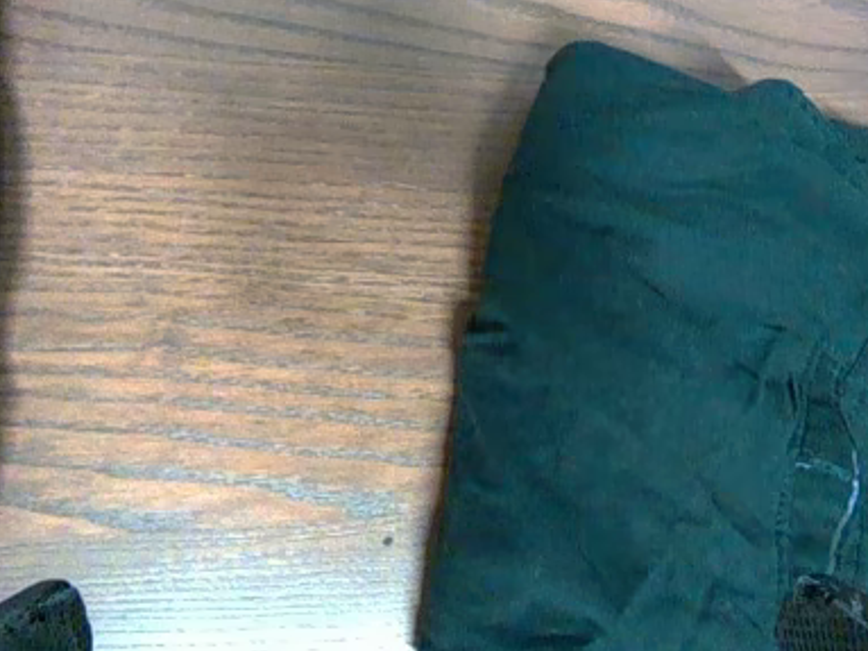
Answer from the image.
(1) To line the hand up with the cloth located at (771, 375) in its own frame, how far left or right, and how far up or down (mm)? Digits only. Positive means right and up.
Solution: +150, -79
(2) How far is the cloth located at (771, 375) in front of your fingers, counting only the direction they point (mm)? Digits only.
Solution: 220
